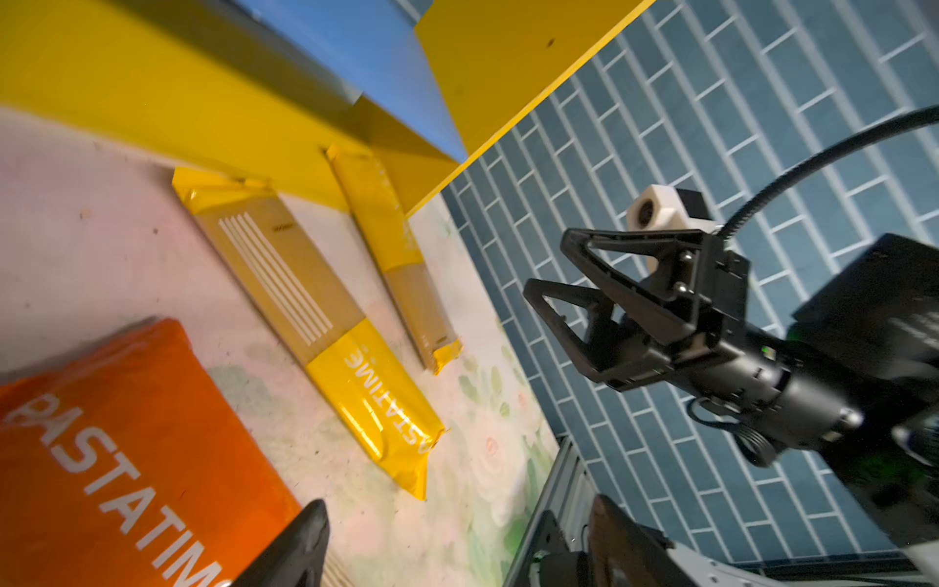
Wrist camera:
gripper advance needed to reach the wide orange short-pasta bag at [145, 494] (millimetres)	41
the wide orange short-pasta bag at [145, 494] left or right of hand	left
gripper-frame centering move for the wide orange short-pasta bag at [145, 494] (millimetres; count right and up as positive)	[-140, -44]
